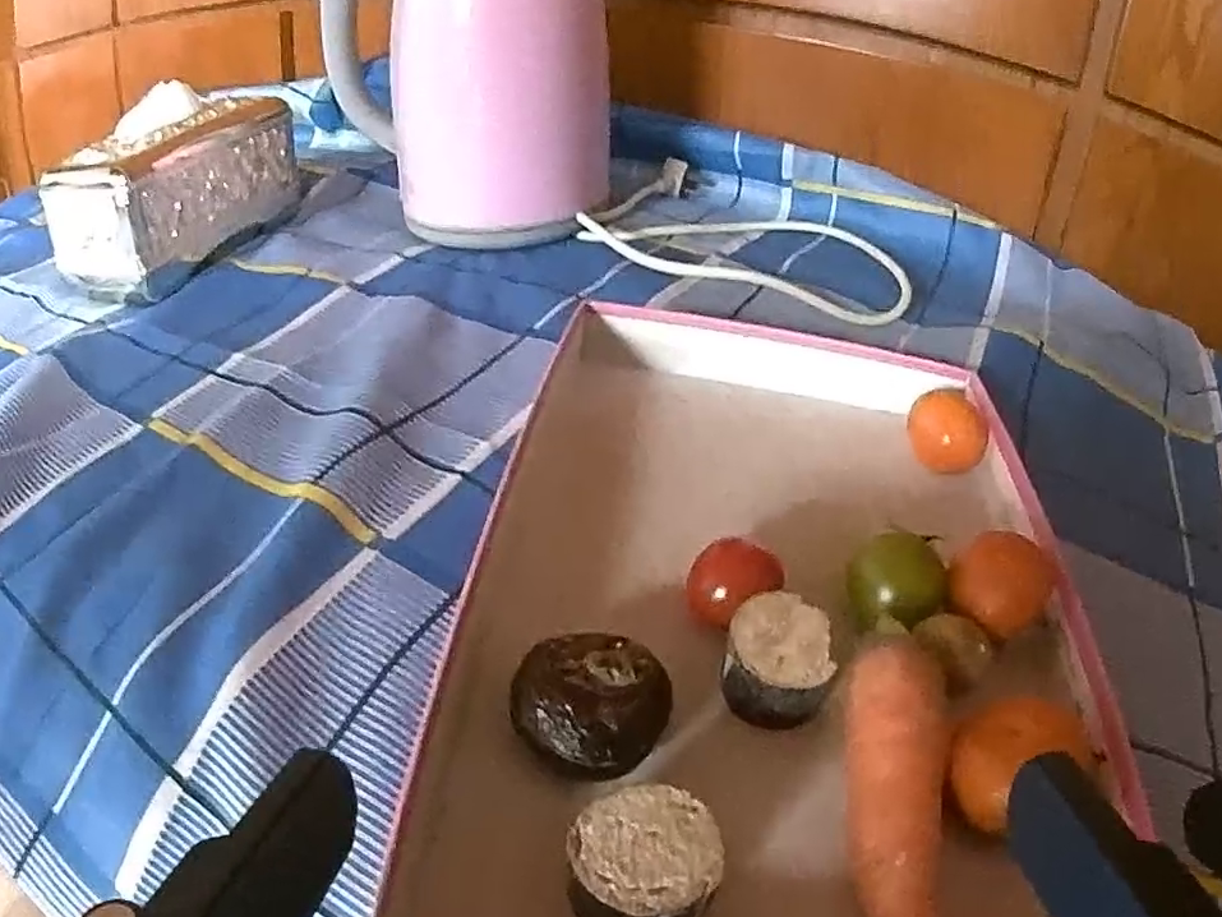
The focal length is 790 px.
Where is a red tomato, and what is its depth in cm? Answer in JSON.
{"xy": [733, 570], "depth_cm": 23.5}
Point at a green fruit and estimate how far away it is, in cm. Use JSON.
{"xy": [895, 576], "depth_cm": 23.7}
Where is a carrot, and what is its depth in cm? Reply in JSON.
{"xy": [895, 708], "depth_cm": 19.6}
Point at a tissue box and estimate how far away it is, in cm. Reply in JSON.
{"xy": [144, 207], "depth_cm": 37.3}
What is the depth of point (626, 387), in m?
0.34
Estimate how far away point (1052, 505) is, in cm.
32.9
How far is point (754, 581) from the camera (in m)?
0.23
